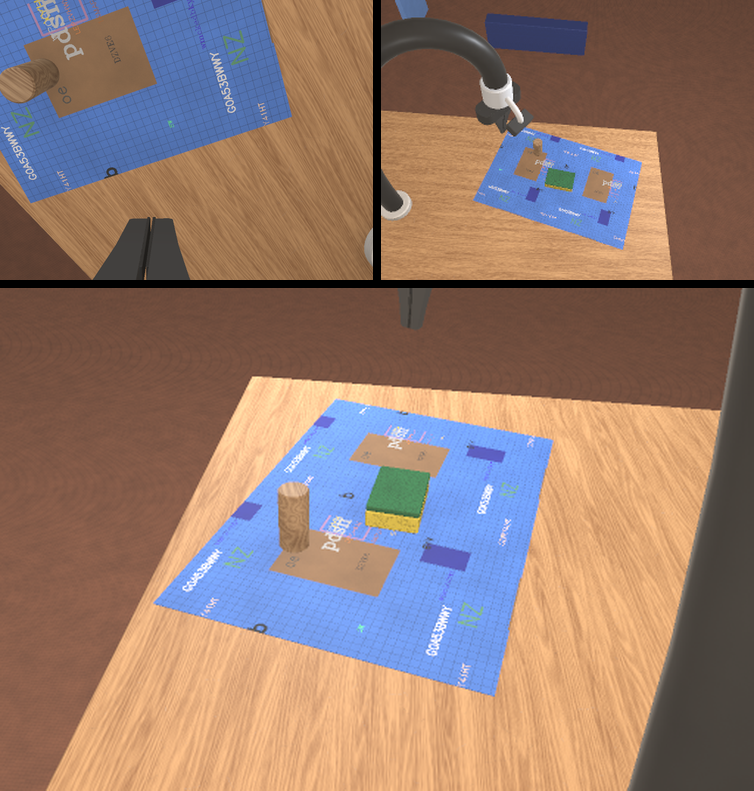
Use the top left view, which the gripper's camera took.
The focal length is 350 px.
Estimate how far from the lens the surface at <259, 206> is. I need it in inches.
16.3 in
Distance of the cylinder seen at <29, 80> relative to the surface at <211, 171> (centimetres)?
21.1 cm
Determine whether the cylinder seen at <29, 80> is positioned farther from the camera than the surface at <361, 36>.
No
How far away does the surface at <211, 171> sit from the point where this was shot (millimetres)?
398 mm
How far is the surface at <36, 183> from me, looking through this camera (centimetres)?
39.6 cm
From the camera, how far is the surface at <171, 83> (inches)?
14.2 in
